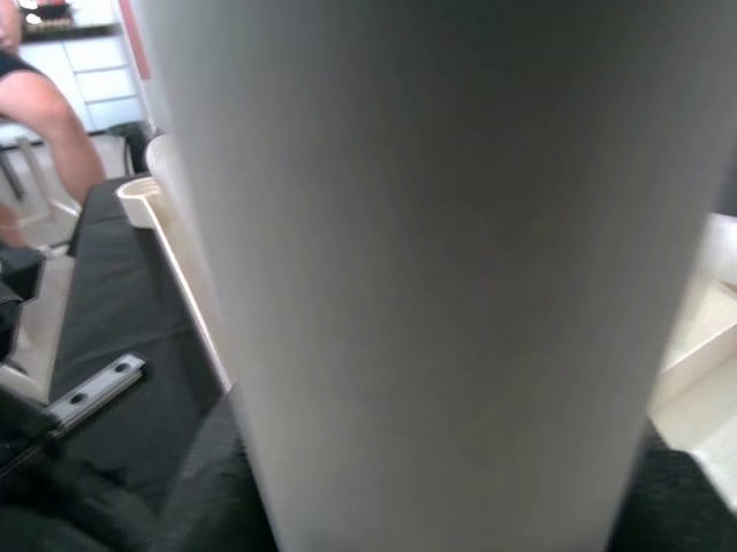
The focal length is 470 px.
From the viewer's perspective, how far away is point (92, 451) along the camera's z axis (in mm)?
233

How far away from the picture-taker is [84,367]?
0.289m

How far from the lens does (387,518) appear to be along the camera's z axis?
60mm

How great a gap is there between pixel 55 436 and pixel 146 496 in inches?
2.83

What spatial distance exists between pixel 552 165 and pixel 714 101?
0.049 ft

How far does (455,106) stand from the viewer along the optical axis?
3.8 centimetres

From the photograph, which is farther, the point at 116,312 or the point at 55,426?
the point at 116,312

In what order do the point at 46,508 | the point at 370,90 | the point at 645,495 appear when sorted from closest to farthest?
the point at 370,90 < the point at 645,495 < the point at 46,508

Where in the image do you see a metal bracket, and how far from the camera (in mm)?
(99, 385), 267 mm

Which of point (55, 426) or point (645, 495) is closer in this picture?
point (645, 495)

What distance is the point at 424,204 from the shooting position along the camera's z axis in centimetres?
4.2

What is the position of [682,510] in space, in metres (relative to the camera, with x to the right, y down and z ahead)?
(0.041, 0.031, 0.061)

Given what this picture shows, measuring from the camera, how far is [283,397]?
0.056m

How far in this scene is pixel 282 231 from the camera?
0.046 metres

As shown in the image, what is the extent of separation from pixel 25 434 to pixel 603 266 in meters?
0.294

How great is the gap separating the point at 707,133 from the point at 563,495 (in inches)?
1.77

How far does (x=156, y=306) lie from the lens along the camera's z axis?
0.341 m

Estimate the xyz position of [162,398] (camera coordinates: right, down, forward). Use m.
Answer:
(-0.116, 0.072, 0.262)
